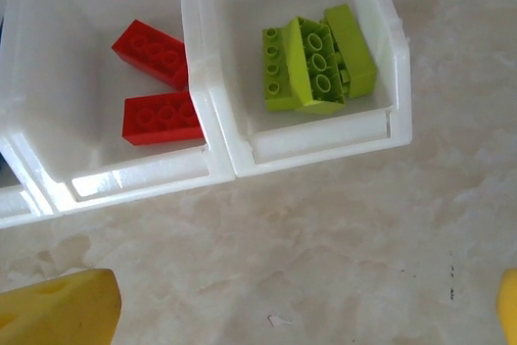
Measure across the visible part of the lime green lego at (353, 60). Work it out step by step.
Physical span ≈ 7.1 cm
Edges: (336, 6), (365, 94)
Span in the image = √((365 - 336)² + (94 - 6)²) = 93 px
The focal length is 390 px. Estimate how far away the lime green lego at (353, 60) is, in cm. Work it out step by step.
Distance from the camera = focal length × physical span / span in the image = 390 × 7.1 / 93 = 29.8 cm
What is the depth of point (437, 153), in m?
0.282
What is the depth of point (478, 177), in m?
0.273
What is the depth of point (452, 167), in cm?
27.7
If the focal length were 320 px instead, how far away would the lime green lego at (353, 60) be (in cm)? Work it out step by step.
Distance from the camera = focal length × physical span / span in the image = 320 × 7.1 / 93 = 24.4 cm
